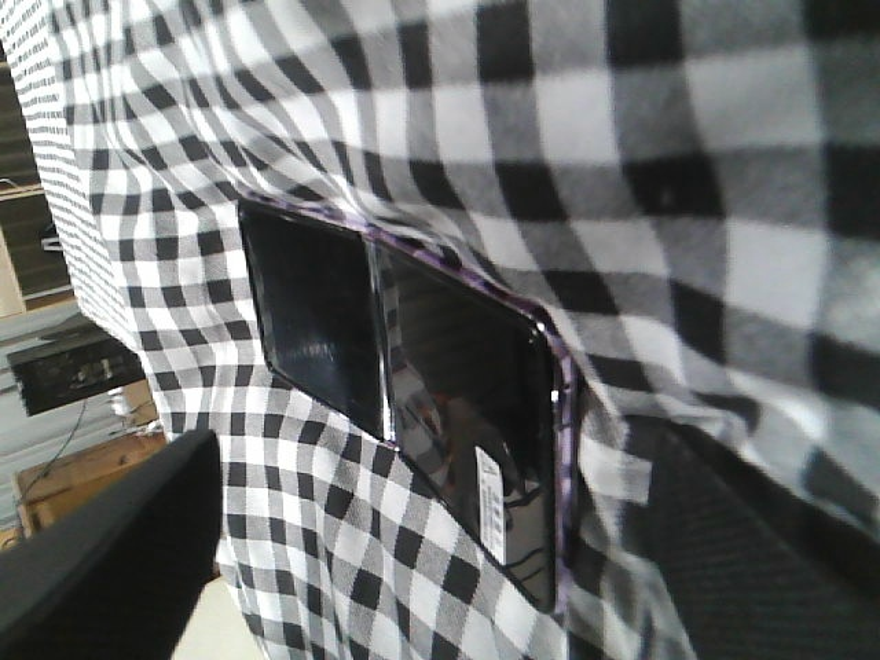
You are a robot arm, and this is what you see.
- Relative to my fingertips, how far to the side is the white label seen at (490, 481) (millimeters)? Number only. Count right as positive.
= 12
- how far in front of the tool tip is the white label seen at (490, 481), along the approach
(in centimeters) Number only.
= 3.8
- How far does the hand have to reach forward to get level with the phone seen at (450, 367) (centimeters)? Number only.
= 5.6
